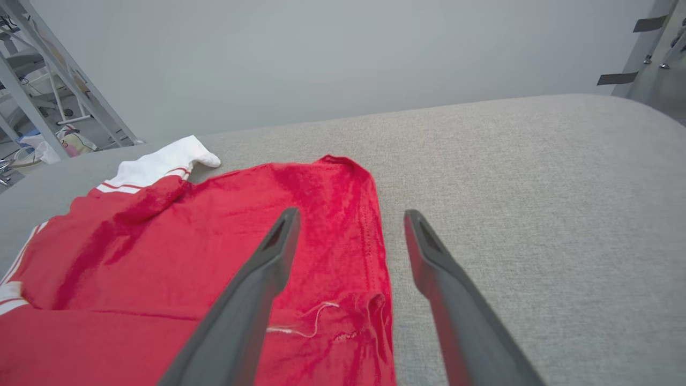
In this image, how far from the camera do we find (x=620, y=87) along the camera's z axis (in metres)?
0.479

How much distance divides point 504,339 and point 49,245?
1.246 ft

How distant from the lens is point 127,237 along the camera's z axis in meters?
0.250

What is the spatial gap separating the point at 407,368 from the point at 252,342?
4.73 inches

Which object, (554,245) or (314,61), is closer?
(554,245)

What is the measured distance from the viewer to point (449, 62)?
0.494 metres

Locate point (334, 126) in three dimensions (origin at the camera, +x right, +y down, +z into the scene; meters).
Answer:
(-0.010, -0.090, 0.367)

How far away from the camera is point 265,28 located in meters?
0.498

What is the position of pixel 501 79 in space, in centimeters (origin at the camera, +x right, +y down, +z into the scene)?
(31.0, -21.8, 50.2)

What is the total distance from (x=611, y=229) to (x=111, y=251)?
41.9cm

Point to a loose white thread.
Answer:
(284, 330)

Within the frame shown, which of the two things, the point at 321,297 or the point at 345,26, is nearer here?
the point at 321,297

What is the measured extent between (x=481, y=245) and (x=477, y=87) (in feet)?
1.463

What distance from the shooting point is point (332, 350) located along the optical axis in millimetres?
153

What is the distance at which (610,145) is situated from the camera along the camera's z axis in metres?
0.246

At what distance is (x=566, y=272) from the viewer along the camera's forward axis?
166 mm

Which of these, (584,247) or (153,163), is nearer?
(584,247)

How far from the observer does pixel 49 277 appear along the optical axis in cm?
22.1
